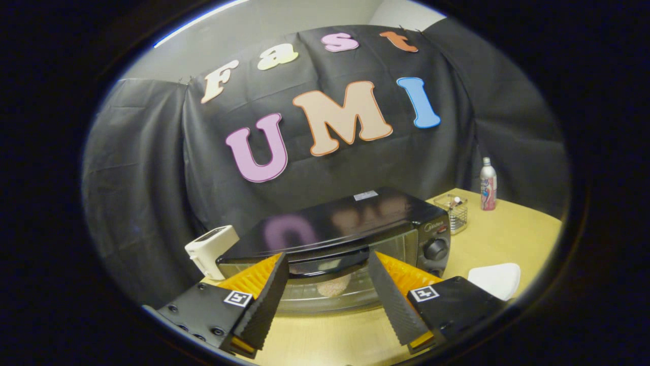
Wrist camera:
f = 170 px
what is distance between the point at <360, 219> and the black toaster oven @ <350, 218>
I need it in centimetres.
About 1.9 centimetres
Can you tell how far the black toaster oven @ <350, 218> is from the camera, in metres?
About 0.239 metres
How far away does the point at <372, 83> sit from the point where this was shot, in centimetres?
About 54.9 centimetres
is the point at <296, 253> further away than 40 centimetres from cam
No
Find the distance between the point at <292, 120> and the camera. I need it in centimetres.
About 60.1 centimetres
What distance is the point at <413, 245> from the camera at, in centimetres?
About 17.1 centimetres
